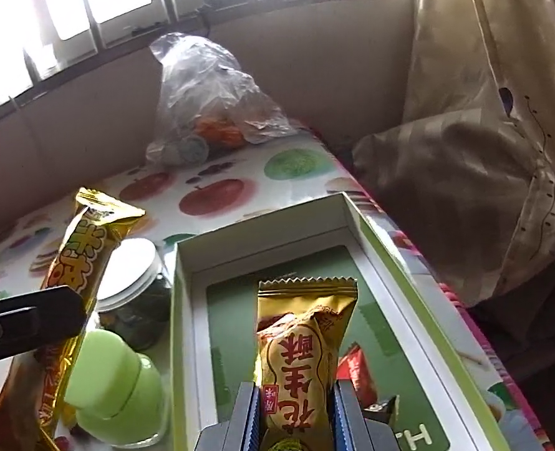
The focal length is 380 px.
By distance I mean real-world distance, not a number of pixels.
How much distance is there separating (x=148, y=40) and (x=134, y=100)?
11.2 cm

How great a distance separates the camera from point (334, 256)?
0.303 m

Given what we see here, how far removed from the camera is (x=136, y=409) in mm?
184

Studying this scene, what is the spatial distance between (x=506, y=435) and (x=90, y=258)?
0.220 meters

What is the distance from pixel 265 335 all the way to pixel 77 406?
0.122 metres

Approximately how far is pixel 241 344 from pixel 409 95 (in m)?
0.587

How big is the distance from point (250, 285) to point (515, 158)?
46.2cm

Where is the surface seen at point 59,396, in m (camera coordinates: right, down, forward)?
(-0.077, 0.056, 0.108)

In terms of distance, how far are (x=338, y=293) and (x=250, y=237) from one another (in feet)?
0.644

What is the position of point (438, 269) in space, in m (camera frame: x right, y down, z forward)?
(0.260, 0.064, 0.579)

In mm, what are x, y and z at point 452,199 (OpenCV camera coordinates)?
(269, -48, 553)

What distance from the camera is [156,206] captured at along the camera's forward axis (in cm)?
48.5

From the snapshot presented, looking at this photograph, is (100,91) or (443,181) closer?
(443,181)

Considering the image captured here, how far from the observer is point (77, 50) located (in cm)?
59.6

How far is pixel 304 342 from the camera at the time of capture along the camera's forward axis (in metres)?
0.117

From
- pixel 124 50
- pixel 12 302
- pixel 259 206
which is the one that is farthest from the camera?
pixel 124 50

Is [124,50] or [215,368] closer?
[215,368]

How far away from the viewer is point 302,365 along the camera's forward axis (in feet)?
0.368

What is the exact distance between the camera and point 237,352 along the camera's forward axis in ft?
0.803

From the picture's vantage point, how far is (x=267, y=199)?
1.371 feet

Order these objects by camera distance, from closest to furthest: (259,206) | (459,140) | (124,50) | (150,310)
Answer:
(150,310)
(259,206)
(459,140)
(124,50)

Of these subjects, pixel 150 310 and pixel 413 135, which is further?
pixel 413 135

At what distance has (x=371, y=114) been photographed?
0.713 meters
